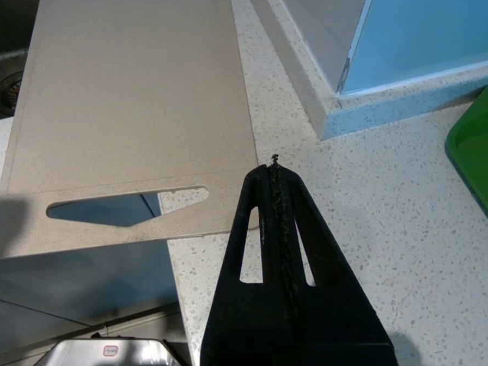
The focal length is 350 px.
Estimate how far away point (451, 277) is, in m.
0.28
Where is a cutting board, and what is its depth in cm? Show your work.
Location: (127, 101)
Endpoints: (13, 125), (251, 125)
Apparent size = 251 - 13 = 238 px
Physical size ≈ 23.1 cm
Distance from the camera = focal length × physical size / apparent size = 350 × 23.1 / 238 = 34.0 cm
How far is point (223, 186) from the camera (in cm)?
30.6
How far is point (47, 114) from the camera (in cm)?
34.0
